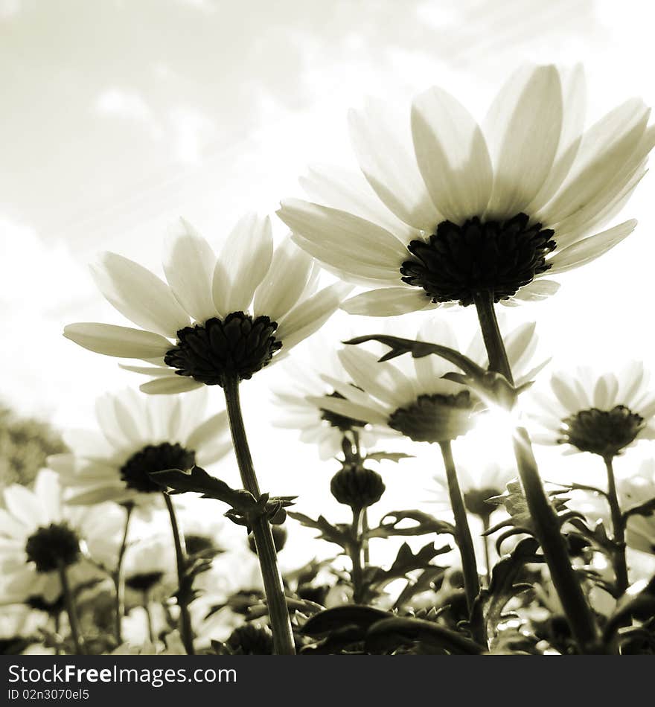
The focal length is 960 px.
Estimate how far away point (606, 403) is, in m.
0.203
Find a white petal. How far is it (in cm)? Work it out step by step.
Position in the image: (523, 138)
Edges: (505, 216), (538, 66)
Apparent size = √((538 − 505)² + (216 − 66)²) = 154 px
Real size ≈ 2.0 cm
Depth = focal length × real size / apparent size = 960 × 2.0 / 154 = 12.5 cm
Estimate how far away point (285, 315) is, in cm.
16.0
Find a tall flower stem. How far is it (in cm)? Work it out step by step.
Position in the image: (540, 498)
Edges: (477, 295), (587, 650)
Apparent size = √((587 − 477)² + (650 − 295)²) = 372 px
Real size ≈ 4.3 cm
Depth = focal length × real size / apparent size = 960 × 4.3 / 372 = 11.1 cm
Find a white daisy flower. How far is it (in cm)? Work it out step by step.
Position in the image: (209, 308)
Edges: (64, 335), (341, 283)
Apparent size = √((341 − 64)² + (335 − 283)²) = 282 px
Real size ≈ 4.5 cm
Depth = focal length × real size / apparent size = 960 × 4.5 / 282 = 15.3 cm
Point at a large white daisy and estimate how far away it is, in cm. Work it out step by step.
Position in the image: (475, 194)
Edges: (299, 245), (653, 141)
Apparent size = √((653 − 299)² + (245 − 141)²) = 369 px
Real size ≈ 5.0 cm
Depth = focal length × real size / apparent size = 960 × 5.0 / 369 = 13.0 cm
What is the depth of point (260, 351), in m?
0.156
